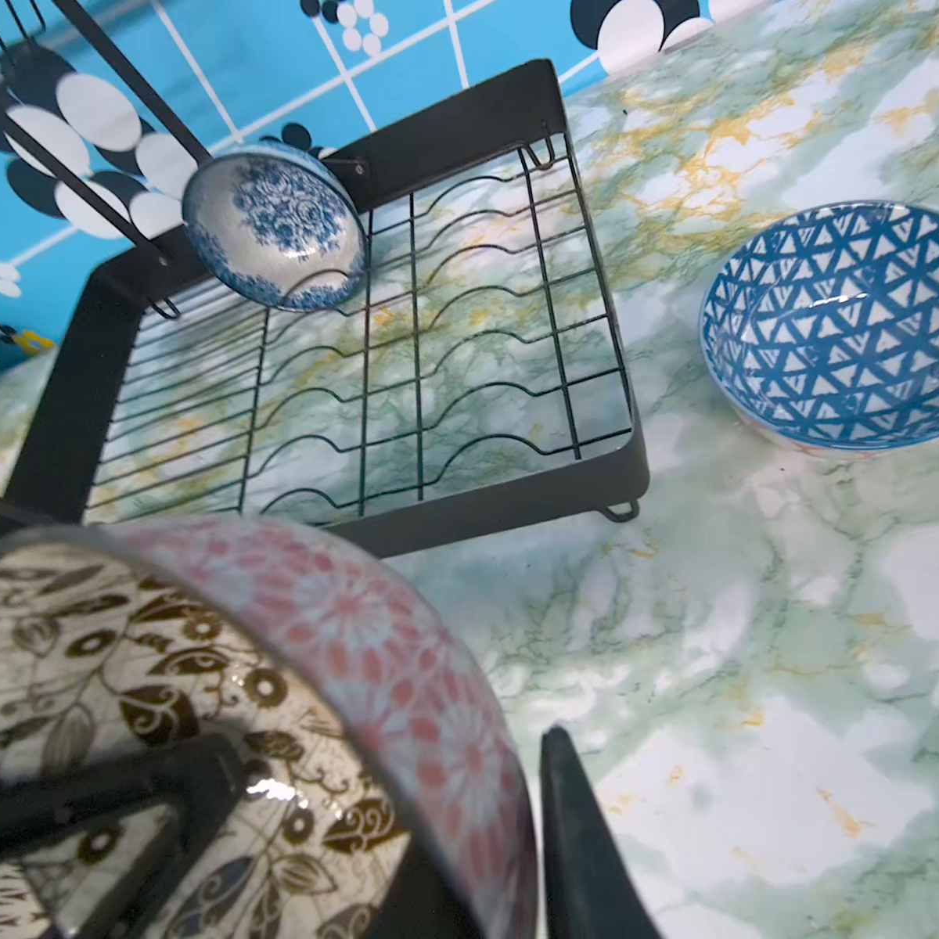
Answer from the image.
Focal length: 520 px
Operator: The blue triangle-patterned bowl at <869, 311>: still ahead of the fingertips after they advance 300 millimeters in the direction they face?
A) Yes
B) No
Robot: B
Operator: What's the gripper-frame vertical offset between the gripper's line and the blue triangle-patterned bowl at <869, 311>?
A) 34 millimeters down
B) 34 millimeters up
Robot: B
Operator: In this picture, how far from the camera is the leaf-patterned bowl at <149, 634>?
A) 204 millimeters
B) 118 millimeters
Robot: B
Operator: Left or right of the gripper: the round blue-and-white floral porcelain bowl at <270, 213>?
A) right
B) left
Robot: B
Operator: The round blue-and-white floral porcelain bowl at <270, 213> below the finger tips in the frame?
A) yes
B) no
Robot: B
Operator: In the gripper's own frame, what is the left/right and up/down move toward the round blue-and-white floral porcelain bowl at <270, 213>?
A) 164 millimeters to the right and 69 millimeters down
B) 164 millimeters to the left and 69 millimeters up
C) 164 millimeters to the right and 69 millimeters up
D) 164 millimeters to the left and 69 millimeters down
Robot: B
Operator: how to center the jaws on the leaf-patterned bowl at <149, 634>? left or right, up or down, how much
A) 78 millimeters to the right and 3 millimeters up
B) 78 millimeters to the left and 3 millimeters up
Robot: B
